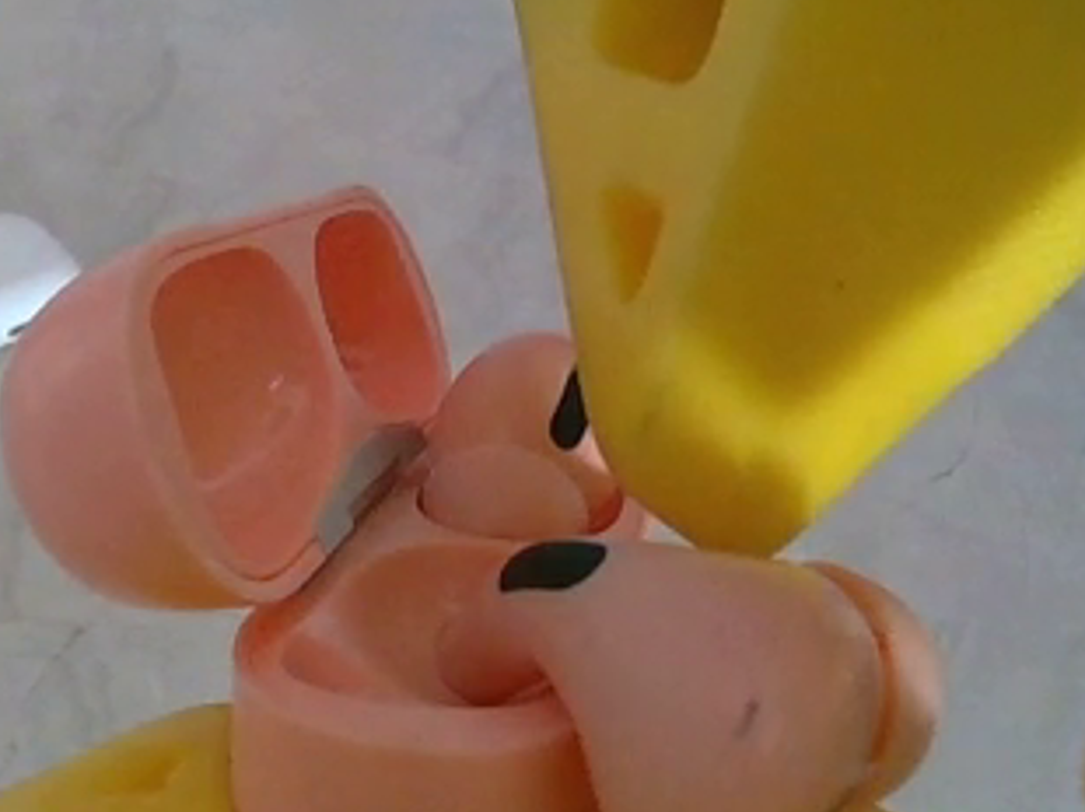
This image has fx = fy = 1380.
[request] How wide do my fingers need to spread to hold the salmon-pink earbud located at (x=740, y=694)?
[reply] 19 mm.
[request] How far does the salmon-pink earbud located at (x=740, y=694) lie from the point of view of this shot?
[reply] 58 mm.
